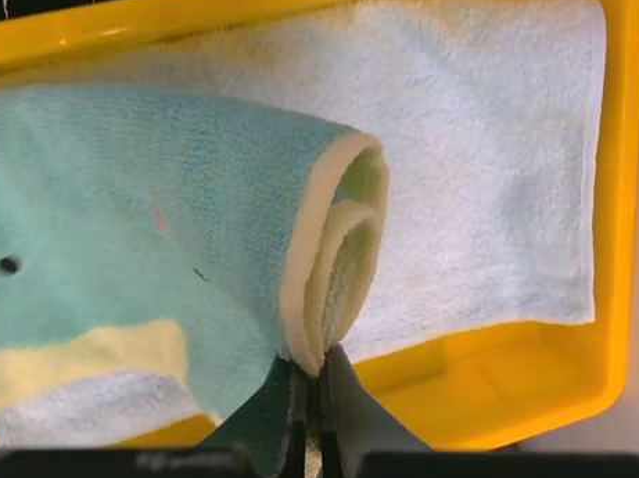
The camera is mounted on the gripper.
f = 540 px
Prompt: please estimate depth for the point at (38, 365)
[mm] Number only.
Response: 237

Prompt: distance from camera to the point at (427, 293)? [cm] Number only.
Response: 29.4

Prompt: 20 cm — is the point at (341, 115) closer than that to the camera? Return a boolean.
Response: False

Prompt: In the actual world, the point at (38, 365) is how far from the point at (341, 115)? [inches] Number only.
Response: 6.9

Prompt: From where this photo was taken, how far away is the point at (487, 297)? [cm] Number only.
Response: 30.1

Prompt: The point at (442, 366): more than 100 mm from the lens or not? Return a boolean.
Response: True

